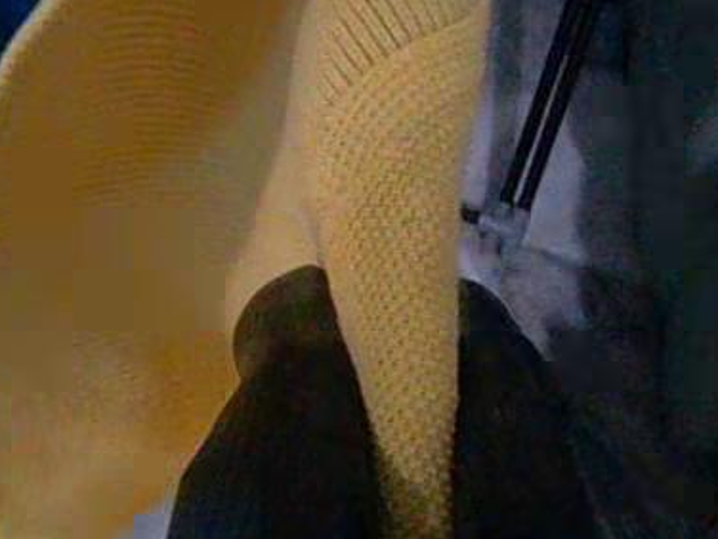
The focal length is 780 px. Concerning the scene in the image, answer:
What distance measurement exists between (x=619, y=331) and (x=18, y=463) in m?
0.865

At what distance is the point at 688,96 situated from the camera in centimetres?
69.5

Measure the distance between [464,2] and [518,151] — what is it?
859 millimetres

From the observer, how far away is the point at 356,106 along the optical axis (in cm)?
6.3

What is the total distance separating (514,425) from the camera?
0.059m

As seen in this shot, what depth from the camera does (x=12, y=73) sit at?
0.081 meters

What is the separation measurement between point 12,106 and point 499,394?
0.060 meters

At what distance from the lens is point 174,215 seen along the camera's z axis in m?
0.106

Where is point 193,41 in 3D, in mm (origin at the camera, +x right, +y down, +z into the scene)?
(-18, -25, 86)

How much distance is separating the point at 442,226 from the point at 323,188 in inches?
0.41

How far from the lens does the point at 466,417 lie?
0.062 metres

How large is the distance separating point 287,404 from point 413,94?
0.087ft

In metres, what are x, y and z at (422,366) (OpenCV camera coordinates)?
(0.005, 0.008, 0.063)

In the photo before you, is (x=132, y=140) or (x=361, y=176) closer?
(x=361, y=176)

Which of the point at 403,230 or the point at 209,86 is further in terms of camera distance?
the point at 209,86

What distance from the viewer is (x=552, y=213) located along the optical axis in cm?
100.3

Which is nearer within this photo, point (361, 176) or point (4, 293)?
point (361, 176)

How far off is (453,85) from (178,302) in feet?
0.211

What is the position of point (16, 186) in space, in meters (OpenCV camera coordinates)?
(-0.041, -0.010, 0.090)

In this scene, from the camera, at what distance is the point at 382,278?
64 mm

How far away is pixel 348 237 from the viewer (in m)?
0.064
